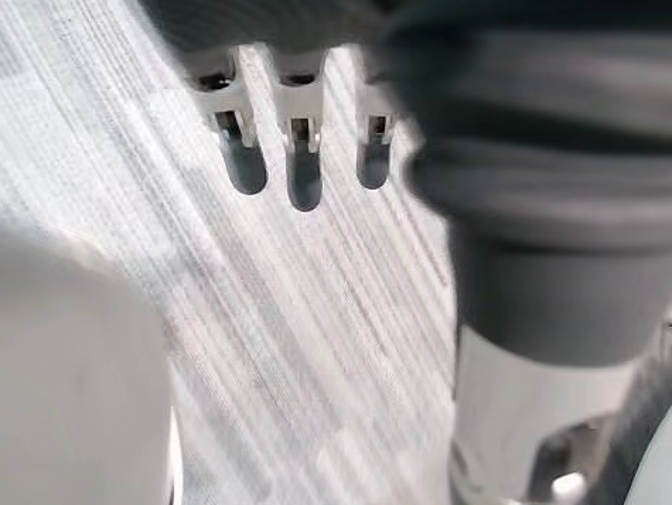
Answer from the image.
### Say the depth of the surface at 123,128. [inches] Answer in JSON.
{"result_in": 20.8}

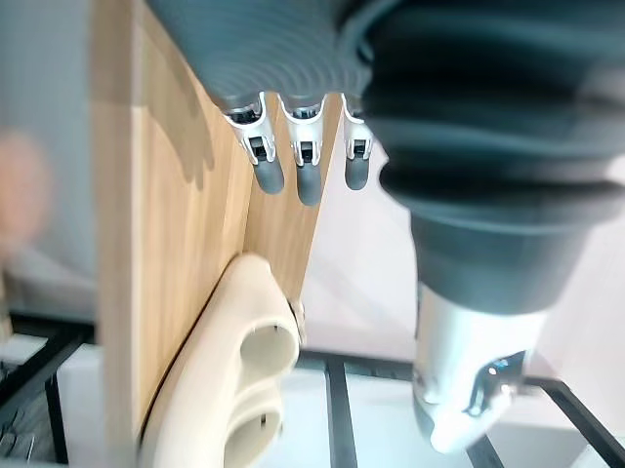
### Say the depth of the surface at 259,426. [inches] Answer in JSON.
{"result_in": 10.9}

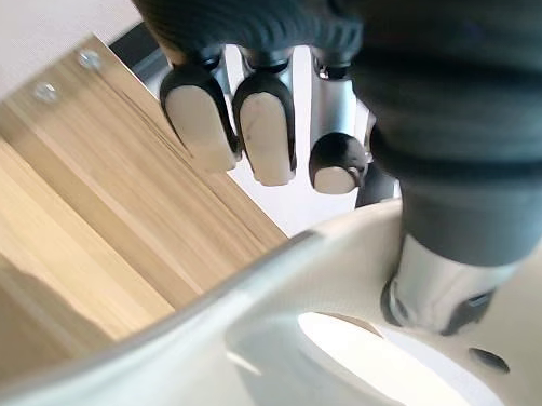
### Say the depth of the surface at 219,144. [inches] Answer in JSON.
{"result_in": 3.9}

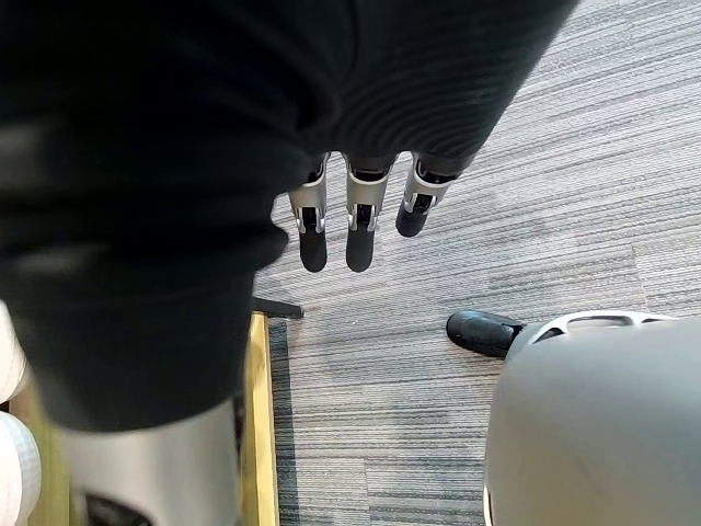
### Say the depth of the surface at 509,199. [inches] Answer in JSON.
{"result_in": 21.2}

